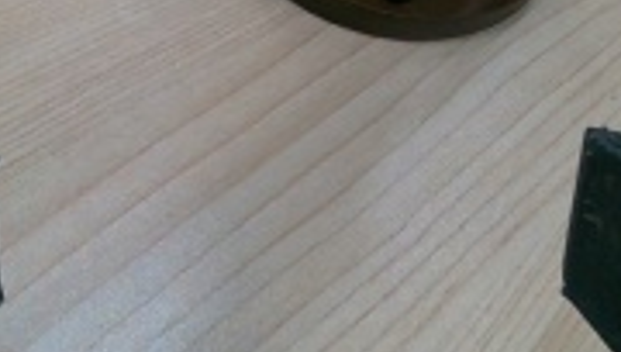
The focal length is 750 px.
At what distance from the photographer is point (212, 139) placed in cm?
18.9

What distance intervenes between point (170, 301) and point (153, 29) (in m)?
0.078

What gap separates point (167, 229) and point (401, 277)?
57 millimetres

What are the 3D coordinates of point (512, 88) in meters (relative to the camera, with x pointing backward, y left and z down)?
(-0.223, -0.057, -0.026)

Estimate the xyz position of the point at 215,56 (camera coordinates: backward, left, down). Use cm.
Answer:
(-20.3, 2.6, -3.3)

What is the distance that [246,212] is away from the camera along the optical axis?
182 mm

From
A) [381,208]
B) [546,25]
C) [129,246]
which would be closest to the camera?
[129,246]

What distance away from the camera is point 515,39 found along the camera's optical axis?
0.232m

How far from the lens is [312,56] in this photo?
8.30 inches

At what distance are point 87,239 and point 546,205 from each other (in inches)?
4.63

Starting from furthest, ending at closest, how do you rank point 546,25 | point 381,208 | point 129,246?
point 546,25 > point 381,208 > point 129,246

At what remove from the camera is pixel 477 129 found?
212mm

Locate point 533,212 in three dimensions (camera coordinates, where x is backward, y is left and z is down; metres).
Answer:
(-0.203, -0.056, 0.009)

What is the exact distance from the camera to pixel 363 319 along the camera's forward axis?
17.7cm

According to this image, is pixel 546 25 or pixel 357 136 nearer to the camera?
pixel 357 136

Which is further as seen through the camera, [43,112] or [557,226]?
[557,226]

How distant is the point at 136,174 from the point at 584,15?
15.2cm

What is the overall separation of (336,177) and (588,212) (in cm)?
9.7

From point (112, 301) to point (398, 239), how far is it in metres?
0.071

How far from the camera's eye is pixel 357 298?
179 mm

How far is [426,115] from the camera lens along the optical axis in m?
0.210

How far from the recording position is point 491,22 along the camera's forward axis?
22.8cm

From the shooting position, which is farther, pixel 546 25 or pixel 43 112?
pixel 546 25
